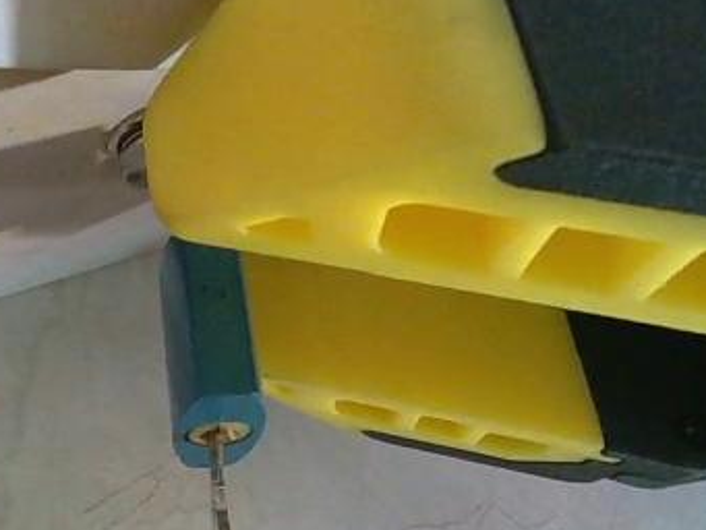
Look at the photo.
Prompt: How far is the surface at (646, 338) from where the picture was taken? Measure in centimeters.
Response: 12.8

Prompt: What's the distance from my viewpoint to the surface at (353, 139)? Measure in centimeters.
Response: 6.4

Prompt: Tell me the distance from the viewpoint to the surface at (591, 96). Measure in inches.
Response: 2.2

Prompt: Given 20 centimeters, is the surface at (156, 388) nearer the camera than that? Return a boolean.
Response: true

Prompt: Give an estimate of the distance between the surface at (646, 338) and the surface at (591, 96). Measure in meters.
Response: 0.079

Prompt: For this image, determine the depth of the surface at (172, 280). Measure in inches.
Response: 3.9

